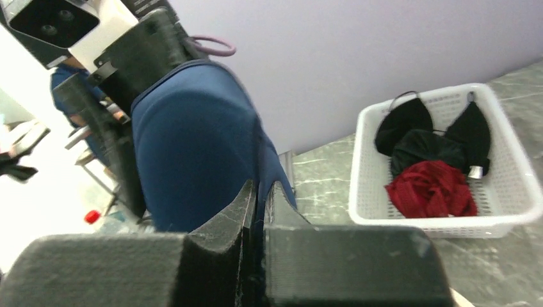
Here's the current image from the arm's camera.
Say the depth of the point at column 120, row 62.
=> Somewhere near 210 mm.
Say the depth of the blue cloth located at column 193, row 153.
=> Somewhere near 149 mm.
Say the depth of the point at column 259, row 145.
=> Somewhere near 142 mm.
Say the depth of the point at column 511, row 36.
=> Somewhere near 679 mm.
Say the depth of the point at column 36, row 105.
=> Somewhere near 2501 mm.
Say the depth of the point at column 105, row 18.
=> Somewhere near 199 mm.
